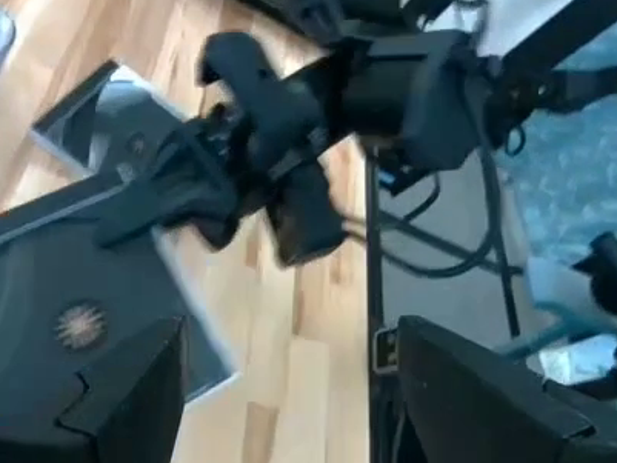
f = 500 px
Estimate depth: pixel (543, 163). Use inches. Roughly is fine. 110
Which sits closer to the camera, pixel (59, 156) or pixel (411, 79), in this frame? pixel (411, 79)
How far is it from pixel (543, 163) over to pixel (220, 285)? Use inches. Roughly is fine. 107
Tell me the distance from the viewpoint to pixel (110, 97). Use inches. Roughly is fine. 18
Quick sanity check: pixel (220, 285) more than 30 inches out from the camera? no
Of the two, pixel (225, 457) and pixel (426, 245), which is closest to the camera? pixel (225, 457)
